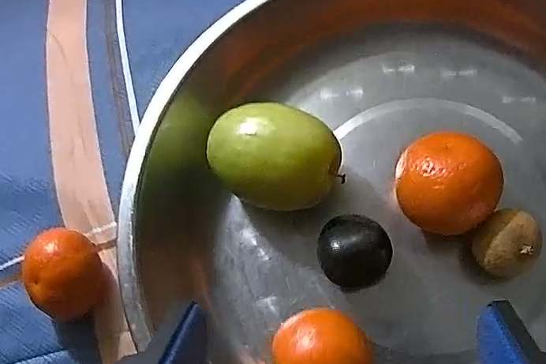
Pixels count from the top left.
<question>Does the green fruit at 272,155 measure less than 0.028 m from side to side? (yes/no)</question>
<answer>No.</answer>
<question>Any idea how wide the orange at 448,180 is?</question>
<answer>0.04 m.</answer>
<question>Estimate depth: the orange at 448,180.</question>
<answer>0.16 m.</answer>
